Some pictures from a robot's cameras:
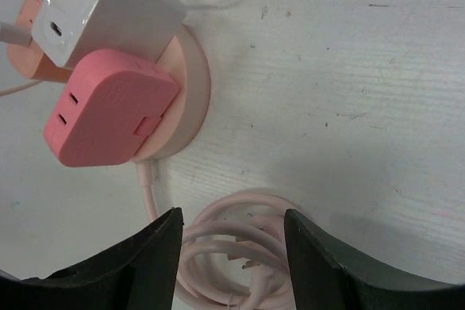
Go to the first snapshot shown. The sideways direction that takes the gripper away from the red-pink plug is right.
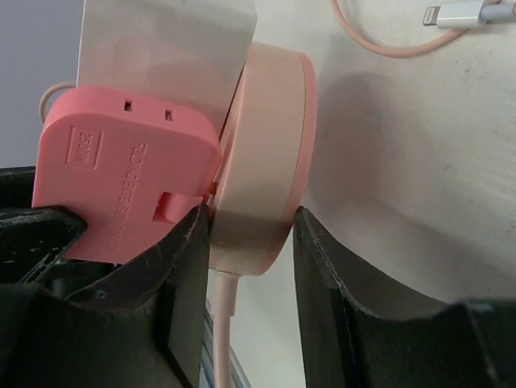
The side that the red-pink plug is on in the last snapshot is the left.
